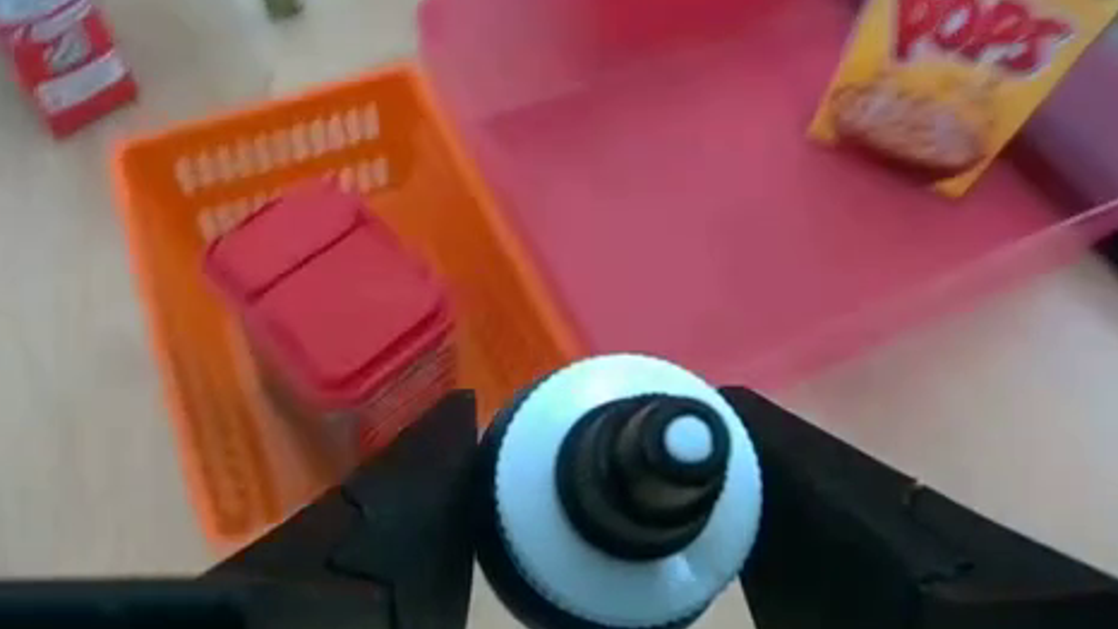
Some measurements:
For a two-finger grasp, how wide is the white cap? 2.9 centimetres
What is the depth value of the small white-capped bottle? 7.0 centimetres
